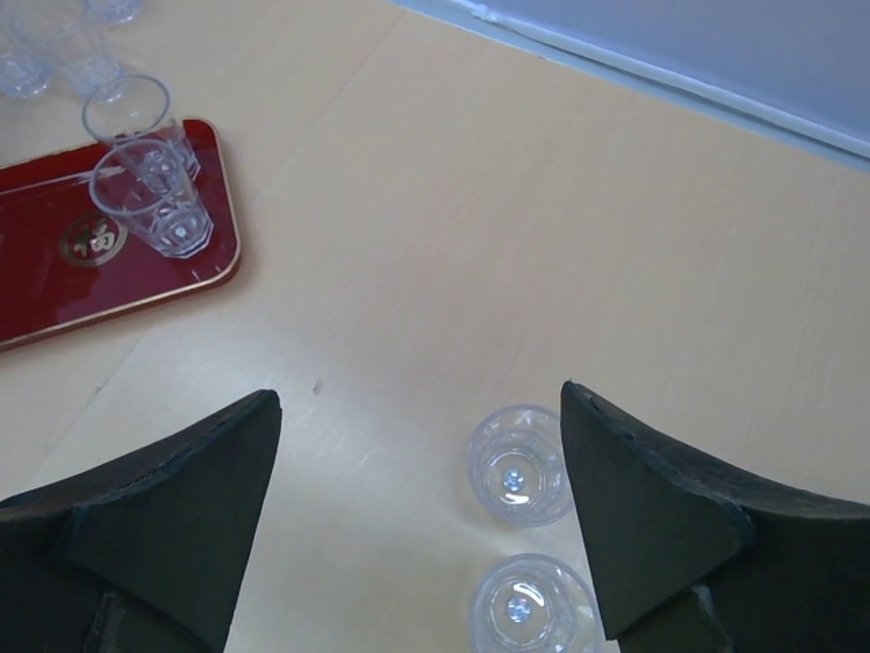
[INFO] hand lateral shift for the gold emblem seen at <91, 241>: left 0.271 meters
[INFO] the tray seen at <74, 271> from gripper fingertips: 0.391 meters
[INFO] axial distance tip to the gold emblem seen at <91, 241>: 0.249 meters
